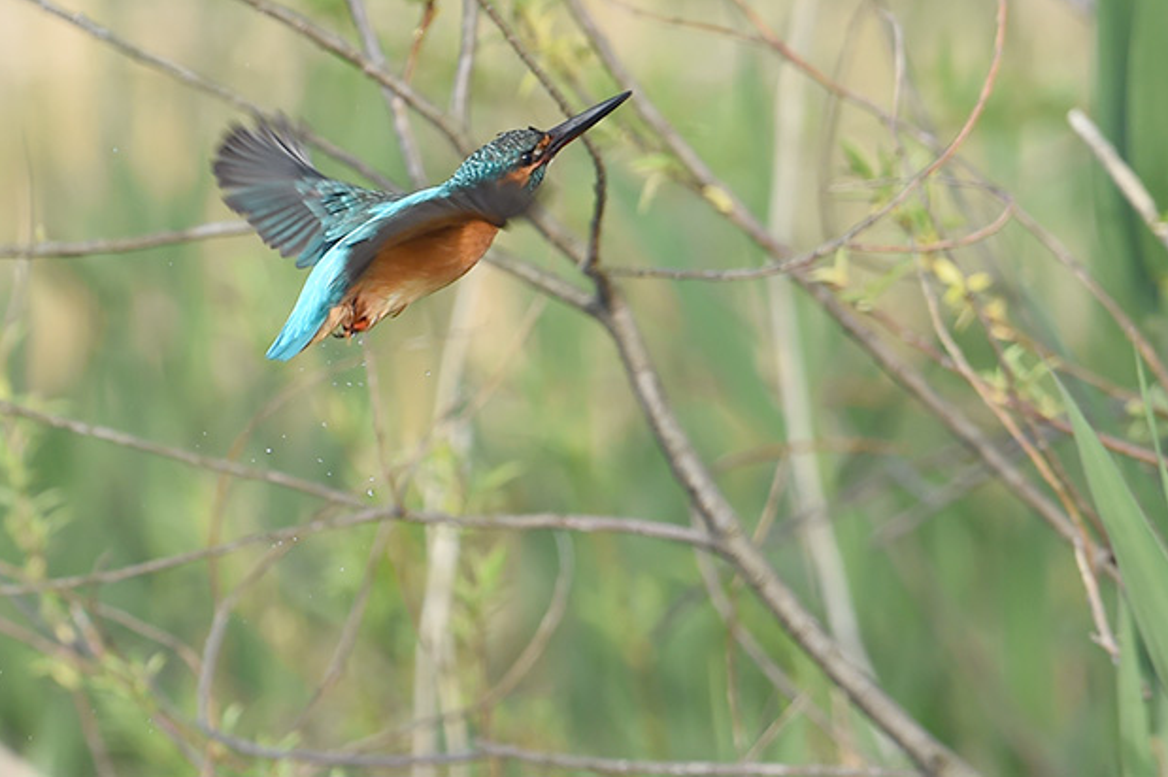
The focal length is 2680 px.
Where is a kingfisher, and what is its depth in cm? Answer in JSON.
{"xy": [378, 223], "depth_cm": 88.9}
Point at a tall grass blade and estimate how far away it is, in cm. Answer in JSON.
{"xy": [1114, 91], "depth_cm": 122.8}
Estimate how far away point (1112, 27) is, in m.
1.232
